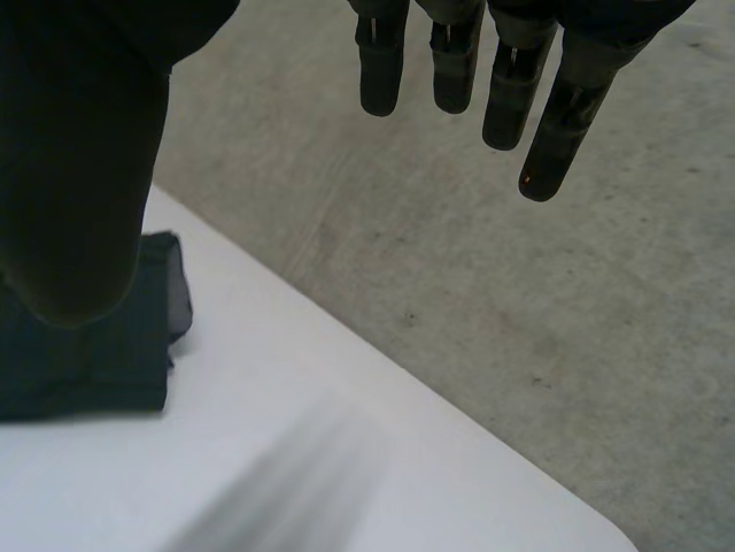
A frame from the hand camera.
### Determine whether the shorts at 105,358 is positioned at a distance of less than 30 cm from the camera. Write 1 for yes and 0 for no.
0

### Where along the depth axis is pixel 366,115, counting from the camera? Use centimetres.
It's about 67.6 cm away.

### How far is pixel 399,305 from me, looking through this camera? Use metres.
Around 0.700 m.

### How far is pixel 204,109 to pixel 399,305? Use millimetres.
About 467 mm.

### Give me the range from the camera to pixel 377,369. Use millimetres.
Around 664 mm.

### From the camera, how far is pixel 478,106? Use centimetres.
Maybe 61.9 cm.

